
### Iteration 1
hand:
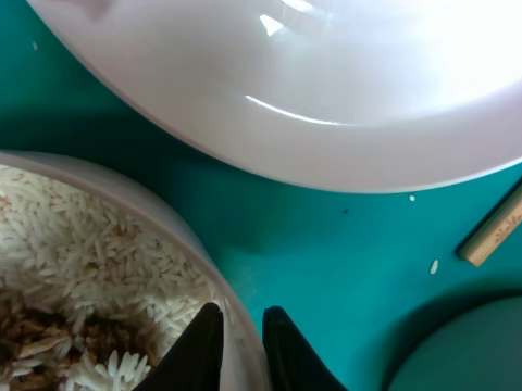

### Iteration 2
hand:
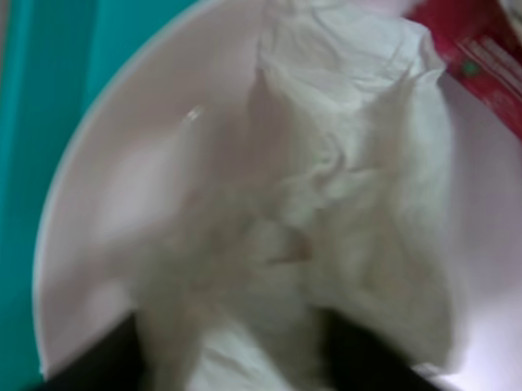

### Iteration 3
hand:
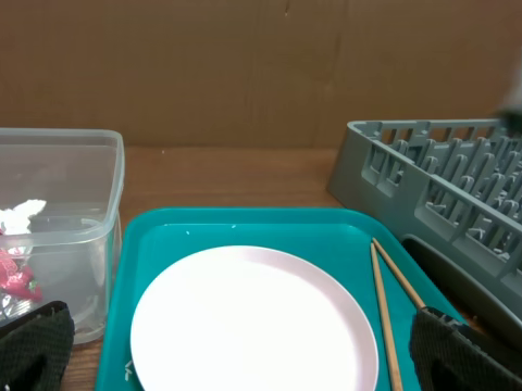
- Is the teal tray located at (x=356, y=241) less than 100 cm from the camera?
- Yes
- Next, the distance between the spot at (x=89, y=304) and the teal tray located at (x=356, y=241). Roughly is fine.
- Roughly 30 cm in a straight line.
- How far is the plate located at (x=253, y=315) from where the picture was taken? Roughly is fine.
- Roughly 30 cm from the viewpoint.
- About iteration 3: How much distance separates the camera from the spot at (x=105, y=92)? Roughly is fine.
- Close to 53 cm.
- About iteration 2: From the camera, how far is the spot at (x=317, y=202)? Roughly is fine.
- It's about 10 cm away.
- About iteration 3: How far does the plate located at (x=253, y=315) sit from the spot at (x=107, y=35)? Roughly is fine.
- It's about 44 cm.
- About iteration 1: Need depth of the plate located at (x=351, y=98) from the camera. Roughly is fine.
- The depth is 10 cm.
